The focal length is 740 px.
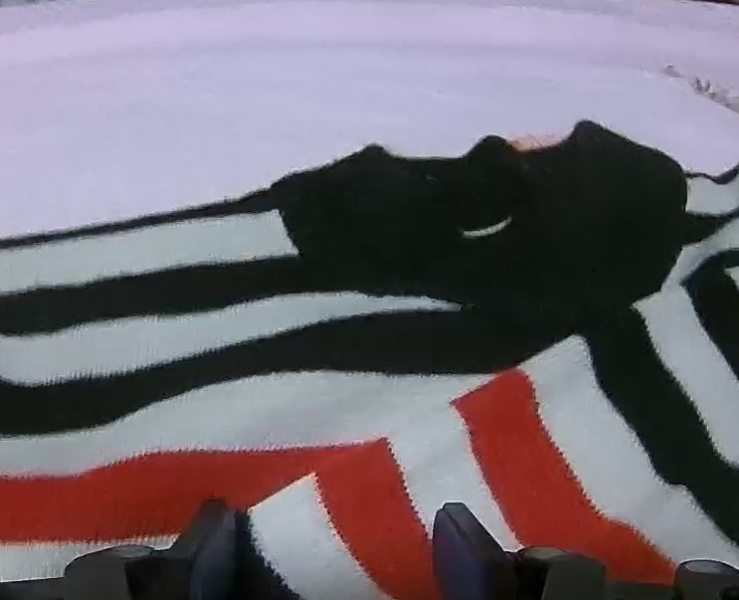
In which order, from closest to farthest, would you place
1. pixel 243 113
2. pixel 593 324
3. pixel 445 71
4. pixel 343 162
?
1. pixel 593 324
2. pixel 343 162
3. pixel 243 113
4. pixel 445 71

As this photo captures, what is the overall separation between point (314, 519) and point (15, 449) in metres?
0.080

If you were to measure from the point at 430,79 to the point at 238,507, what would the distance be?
23.8 cm

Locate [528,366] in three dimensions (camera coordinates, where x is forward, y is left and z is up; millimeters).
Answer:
(180, -39, -16)

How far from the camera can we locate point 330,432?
6.89 inches

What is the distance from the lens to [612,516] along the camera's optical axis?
0.152 m

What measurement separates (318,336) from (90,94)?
0.640ft

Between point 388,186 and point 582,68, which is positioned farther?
point 582,68

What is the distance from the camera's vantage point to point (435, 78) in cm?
33.3

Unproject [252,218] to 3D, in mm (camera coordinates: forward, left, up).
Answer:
(241, 38, 27)

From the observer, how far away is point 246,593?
13.7 centimetres

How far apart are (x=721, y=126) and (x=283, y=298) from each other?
23.8 centimetres

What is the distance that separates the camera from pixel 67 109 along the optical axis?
30.5cm

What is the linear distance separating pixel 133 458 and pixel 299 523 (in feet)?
0.151

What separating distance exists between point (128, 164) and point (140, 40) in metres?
0.127

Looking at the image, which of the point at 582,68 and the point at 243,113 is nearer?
the point at 243,113

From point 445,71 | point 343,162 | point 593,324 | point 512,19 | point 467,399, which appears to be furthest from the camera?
point 512,19

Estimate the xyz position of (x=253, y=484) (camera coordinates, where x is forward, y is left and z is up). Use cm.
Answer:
(16.1, 2.6, -4.1)

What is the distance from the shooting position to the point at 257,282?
0.219 m

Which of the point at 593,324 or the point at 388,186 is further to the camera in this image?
the point at 388,186

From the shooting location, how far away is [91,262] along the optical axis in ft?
0.732

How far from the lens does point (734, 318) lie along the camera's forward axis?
19.9cm

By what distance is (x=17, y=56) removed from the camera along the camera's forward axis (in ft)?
1.152
